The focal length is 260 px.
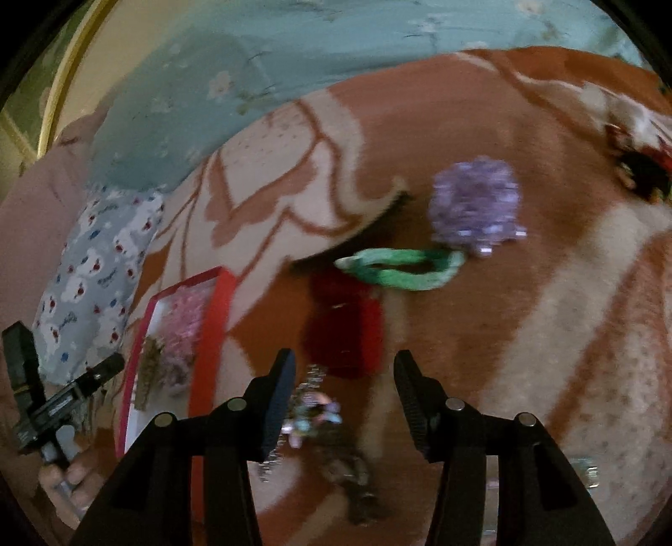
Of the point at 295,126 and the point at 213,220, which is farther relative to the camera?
the point at 213,220

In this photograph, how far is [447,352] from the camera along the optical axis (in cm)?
15.0

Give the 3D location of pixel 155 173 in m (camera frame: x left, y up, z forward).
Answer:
(0.455, 0.286, 0.473)

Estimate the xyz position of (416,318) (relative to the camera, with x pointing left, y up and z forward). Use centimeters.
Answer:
(-5.3, -2.0, 17.6)

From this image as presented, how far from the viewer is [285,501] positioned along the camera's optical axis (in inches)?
5.97

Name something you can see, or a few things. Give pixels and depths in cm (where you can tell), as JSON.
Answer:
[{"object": "dark red bow", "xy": [345, 332], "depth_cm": 19.0}, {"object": "box", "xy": [210, 336], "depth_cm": 24.5}, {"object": "small dark flower clip", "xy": [639, 168]}, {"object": "green hair tie", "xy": [403, 267]}, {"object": "purple scrunchie", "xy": [475, 206], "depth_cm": 15.3}, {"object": "beaded chain", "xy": [311, 412]}]

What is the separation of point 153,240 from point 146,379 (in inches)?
16.04

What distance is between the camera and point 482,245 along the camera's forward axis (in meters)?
0.155

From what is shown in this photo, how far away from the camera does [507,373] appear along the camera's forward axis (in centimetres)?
12.0

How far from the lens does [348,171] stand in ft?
0.968

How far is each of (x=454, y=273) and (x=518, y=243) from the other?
0.175ft

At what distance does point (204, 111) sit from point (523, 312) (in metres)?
0.557

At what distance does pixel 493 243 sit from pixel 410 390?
0.120 metres

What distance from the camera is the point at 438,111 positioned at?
0.246m

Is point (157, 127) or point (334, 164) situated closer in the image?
point (334, 164)

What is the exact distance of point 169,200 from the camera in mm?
518

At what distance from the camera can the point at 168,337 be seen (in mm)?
250

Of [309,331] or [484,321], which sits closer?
[484,321]
